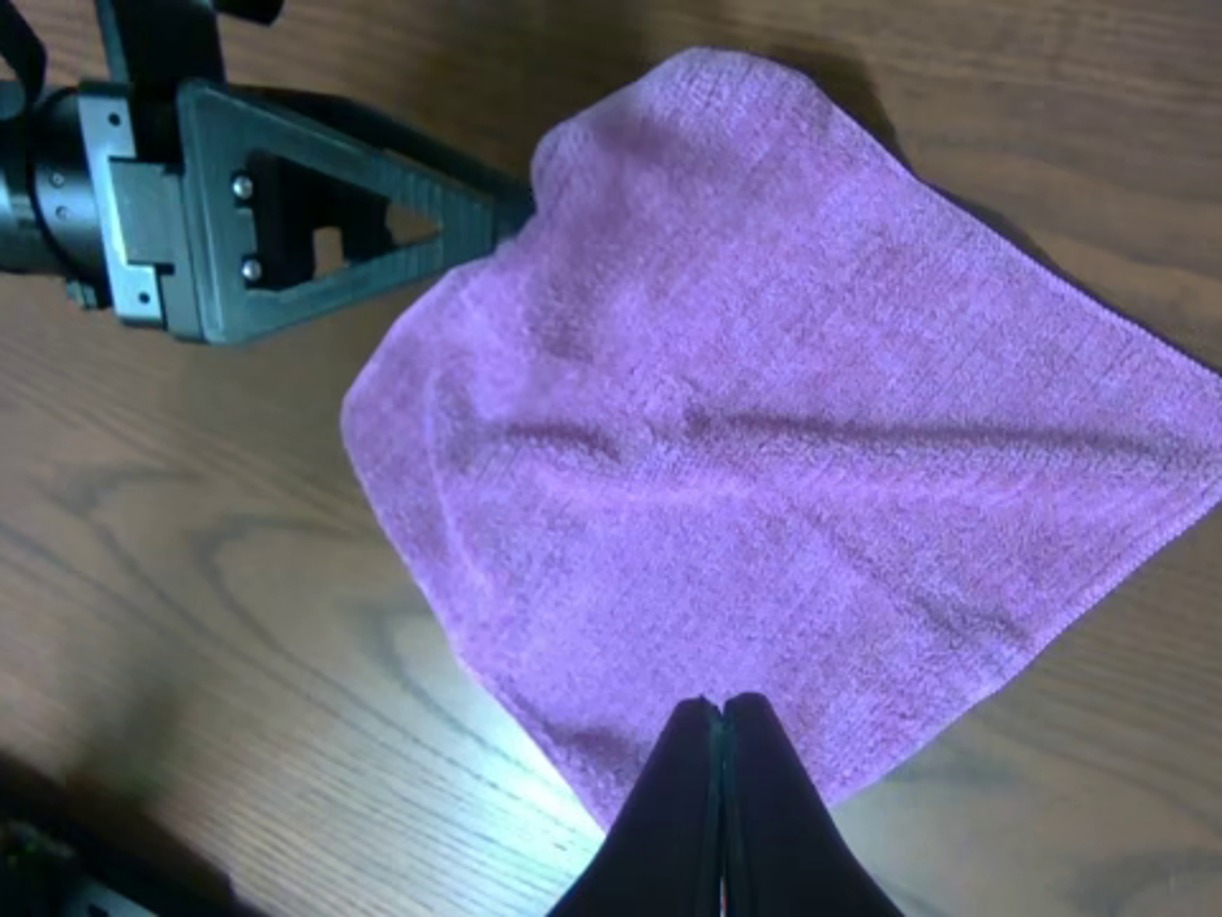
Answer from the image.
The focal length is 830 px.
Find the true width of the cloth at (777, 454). 29.0 centimeters
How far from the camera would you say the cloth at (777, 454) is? 33.7 centimeters
